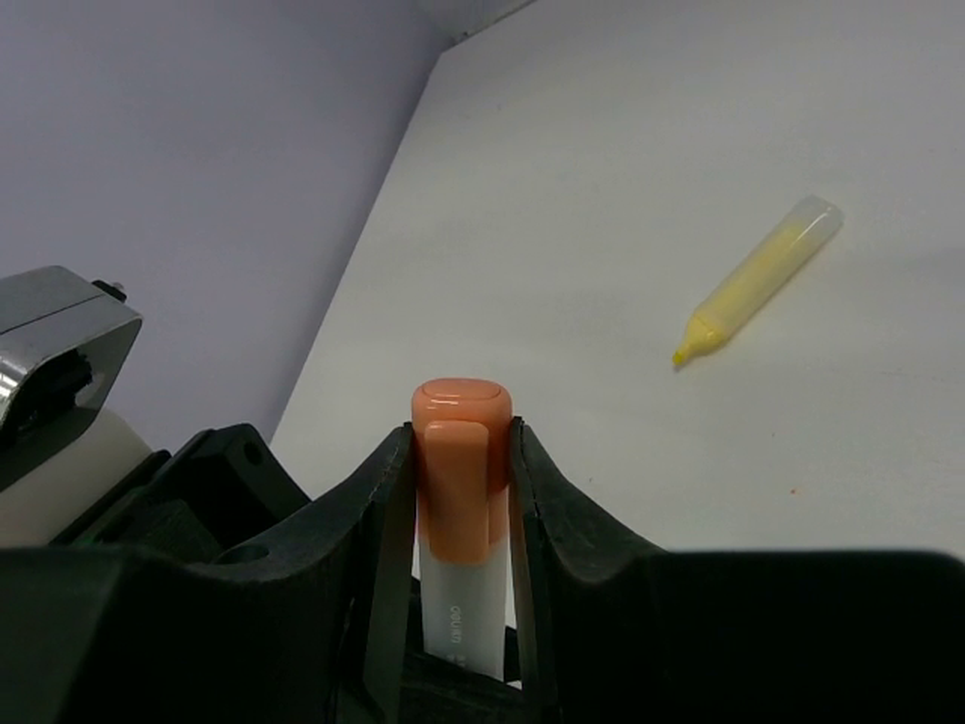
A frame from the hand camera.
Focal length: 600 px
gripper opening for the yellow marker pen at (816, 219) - 2.0cm
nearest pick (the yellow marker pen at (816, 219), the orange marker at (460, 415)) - the orange marker
